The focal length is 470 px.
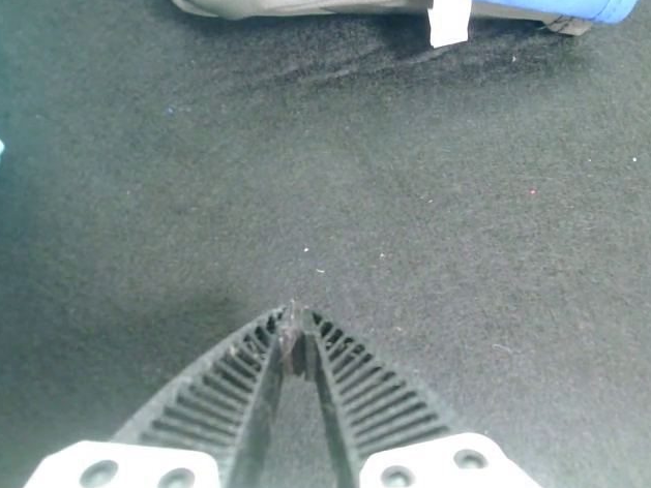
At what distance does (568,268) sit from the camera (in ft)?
0.57

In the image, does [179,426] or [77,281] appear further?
[77,281]

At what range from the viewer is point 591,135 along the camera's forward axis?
0.630ft

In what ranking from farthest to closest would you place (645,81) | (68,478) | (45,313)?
(645,81) → (45,313) → (68,478)

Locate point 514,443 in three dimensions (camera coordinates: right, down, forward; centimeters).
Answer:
(6.2, 6.5, 15.7)

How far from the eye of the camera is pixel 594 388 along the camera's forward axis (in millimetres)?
164

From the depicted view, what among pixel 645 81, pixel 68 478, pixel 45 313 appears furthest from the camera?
pixel 645 81

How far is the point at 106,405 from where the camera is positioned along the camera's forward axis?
14.7 centimetres

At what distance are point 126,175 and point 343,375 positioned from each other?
0.11 metres

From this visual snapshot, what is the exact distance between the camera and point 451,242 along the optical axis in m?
0.17

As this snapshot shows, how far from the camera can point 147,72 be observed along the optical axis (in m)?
0.18

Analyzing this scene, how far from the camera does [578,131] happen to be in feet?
0.63

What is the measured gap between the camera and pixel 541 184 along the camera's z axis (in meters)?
0.18

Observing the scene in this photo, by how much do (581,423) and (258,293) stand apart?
11.7 centimetres

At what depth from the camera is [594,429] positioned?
16.0cm

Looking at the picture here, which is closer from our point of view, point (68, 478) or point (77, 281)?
point (68, 478)

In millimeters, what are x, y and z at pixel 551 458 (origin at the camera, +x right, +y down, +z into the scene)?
(74, 70, 156)

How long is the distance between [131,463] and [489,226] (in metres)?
0.14

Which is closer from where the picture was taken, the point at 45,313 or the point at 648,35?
the point at 45,313

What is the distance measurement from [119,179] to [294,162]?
0.06 m

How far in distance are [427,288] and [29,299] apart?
13.4cm

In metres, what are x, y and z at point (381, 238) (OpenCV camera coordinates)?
(0.020, -0.002, 0.171)

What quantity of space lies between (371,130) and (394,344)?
0.08 m
